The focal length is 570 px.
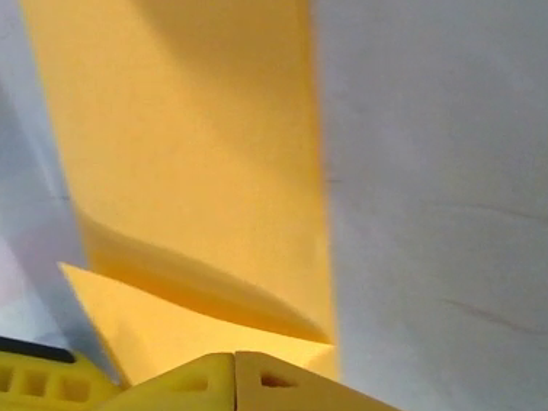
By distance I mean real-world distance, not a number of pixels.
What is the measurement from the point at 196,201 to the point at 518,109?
0.072 metres

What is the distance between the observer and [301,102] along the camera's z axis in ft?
0.310

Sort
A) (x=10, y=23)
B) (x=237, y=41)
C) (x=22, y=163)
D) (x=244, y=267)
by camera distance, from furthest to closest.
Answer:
(x=22, y=163) > (x=10, y=23) > (x=244, y=267) > (x=237, y=41)

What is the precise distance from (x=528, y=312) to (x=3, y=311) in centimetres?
25.8

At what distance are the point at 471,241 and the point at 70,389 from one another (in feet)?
0.492

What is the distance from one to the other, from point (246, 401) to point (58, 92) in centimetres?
11.3

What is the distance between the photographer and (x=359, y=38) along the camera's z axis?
0.272 feet

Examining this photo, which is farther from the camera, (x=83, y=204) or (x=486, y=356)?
(x=83, y=204)

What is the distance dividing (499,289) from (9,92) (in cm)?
16.1

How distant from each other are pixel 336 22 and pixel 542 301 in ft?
0.156

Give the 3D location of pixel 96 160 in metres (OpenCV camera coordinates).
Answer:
(-0.049, -0.012, 0.152)

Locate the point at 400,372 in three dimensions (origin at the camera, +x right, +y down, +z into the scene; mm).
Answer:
(21, 28, 100)

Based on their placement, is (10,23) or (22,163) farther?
(22,163)

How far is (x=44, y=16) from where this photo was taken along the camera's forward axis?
0.480 ft

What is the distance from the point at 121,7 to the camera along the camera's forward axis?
12.0 cm

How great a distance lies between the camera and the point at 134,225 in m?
0.149

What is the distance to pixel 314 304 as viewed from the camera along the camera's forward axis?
0.109 metres

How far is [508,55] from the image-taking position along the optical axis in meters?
0.070

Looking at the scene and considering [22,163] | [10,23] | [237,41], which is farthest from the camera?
[22,163]

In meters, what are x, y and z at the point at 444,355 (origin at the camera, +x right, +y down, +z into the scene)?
(0.026, 0.023, 0.092)

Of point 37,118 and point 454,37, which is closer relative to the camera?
point 454,37

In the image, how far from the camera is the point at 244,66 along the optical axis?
100 mm

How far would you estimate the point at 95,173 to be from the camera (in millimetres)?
155
